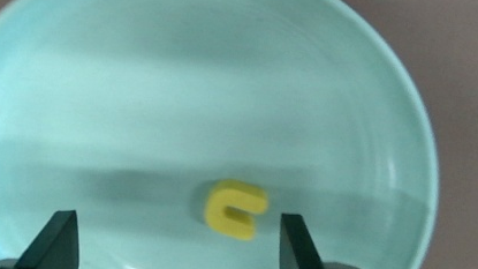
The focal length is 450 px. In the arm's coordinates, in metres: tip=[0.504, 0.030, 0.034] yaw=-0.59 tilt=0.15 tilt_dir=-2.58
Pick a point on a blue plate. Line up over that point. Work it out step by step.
Blue plate: pixel (153, 74)
Where the gripper would land: (191, 183)
Gap right in the picture ≈ -0.014 m
Gap up in the picture ≈ 0.051 m
Picture right, in the arm's axes = (cos(yaw), sin(yaw)) = (cos(-0.59), sin(-0.59)) = (0.831, -0.556)
Picture up, in the arm's axes = (-sin(yaw), cos(yaw)) = (0.556, 0.831)
Move = gap right · picture right + gap up · picture up = -0.014 · (0.831, -0.556) + 0.051 · (0.556, 0.831) = (0.017, 0.050) m
Target = tip + move = (0.504, 0.030) + (0.017, 0.050) = (0.521, 0.080) m
Distance to move = √(0.017² + 0.050²) = 0.053 m
Lined up before moving (within 0.02 m)? 0.053 ≥ 0.02, so no
